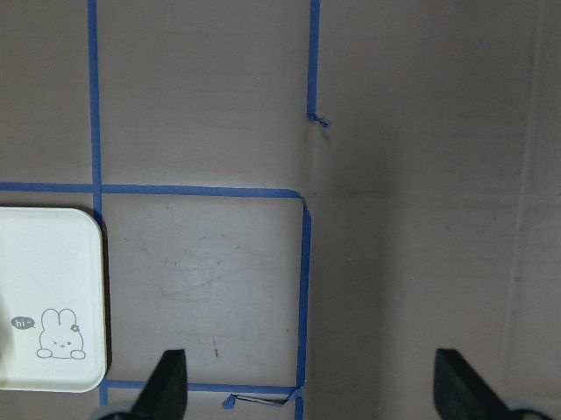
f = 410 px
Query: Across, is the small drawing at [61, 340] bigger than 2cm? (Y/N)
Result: Y
